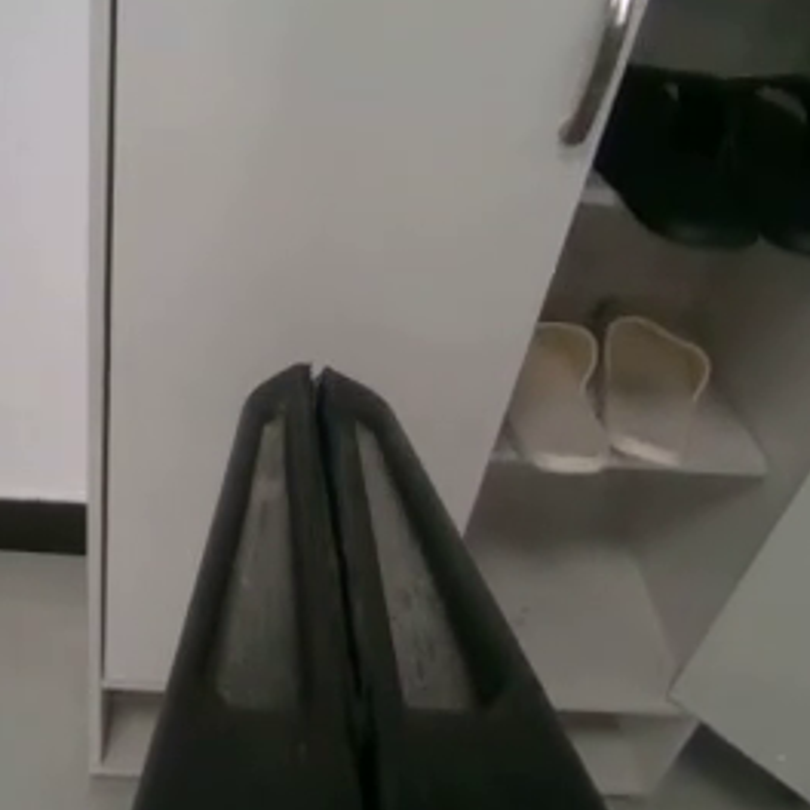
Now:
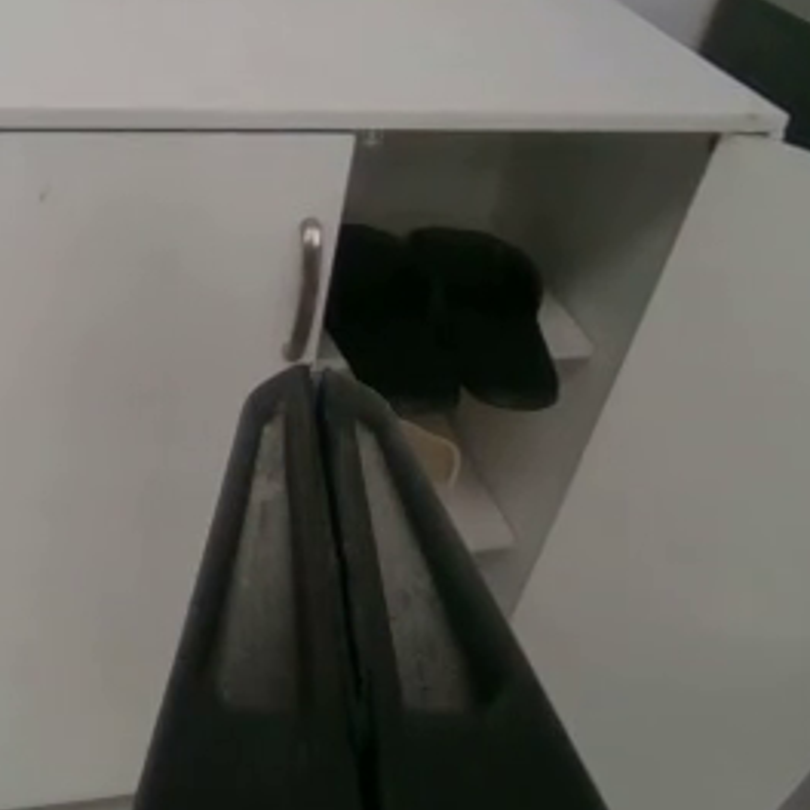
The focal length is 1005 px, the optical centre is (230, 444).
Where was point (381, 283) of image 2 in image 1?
[667, 114]
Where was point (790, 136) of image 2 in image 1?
out of view
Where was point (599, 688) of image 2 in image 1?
out of view
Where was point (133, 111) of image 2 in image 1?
out of view
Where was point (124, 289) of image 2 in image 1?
[399, 5]
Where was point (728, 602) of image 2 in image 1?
out of view
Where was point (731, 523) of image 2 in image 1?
out of view
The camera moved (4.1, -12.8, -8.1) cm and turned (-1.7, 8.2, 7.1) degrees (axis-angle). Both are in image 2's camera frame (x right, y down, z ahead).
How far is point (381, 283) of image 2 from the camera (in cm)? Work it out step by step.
Same point in image 1: (667, 114)
Lens distortion: small
Without the rotation = (667, 114) rotated by (1.7, -8.2, -7.1) degrees = (466, 56)
Parallax in y = 56 - 283 = -227 px
Pixels from centre = 56 - 444 = -388 px
Depth = (focal length * move down - pixels from centre * move ahead) / parallax = (1005 * (-12.8) - (-388) * (-8.1)) / (-227) = (-12864 - 3142.8) / (-227) = -16006.8 / (-227) = 70.5 cm
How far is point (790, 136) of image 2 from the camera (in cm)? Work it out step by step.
Same point in image 1: out of view, so can't triangulate
Estimated depth: about 70.7 cm
